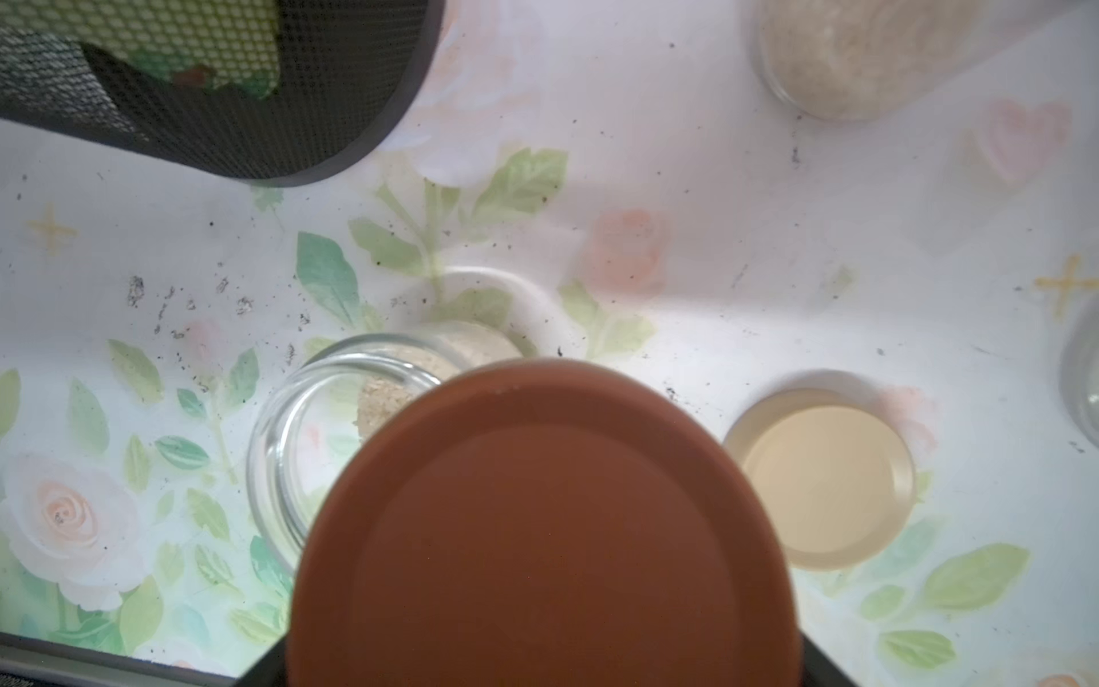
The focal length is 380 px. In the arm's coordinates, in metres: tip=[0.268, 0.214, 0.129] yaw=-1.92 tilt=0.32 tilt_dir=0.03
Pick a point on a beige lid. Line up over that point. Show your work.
Beige lid: at (826, 461)
Spot straight below the gripper: (568, 420)
Gap right in the picture ≈ 0.123 m
Gap up in the picture ≈ -0.008 m
Picture right, in the arm's axes = (cos(yaw), sin(yaw)) = (cos(-1.92), sin(-1.92)) = (-0.342, -0.940)
Picture up, in the arm's axes = (-sin(yaw), cos(yaw)) = (0.940, -0.342)
Move = gap right * picture right + gap up * picture up = 0.123 * (-0.342, -0.940) + (-0.008) * (0.940, -0.342) = (-0.050, -0.113) m
Goal = tip + move = (0.268, 0.214) + (-0.050, -0.113) = (0.218, 0.101) m
Distance to move = sqrt((-0.050)^2 + (-0.113)^2) = 0.124 m
Lined up before the move (within 0.02 m)? 0.124 >= 0.02, so no
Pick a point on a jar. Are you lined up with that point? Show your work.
Jar: at (322, 423)
Spot straight below the gripper: (568, 420)
Gap right in the picture ≈ -0.143 m
Gap up in the picture ≈ -0.007 m
Picture right, in the arm's axes = (cos(yaw), sin(yaw)) = (cos(-1.92), sin(-1.92)) = (-0.342, -0.940)
Picture up, in the arm's axes = (-sin(yaw), cos(yaw)) = (0.940, -0.342)
Move = gap right * picture right + gap up * picture up = -0.143 * (-0.342, -0.940) + (-0.007) * (0.940, -0.342) = (0.042, 0.137) m
Goal = tip + move = (0.268, 0.214) + (0.042, 0.137) = (0.310, 0.351) m
Distance to move = sqrt(0.042^2 + 0.137^2) = 0.143 m
Lined up (within 0.02 m)? 0.143 >= 0.02, so no
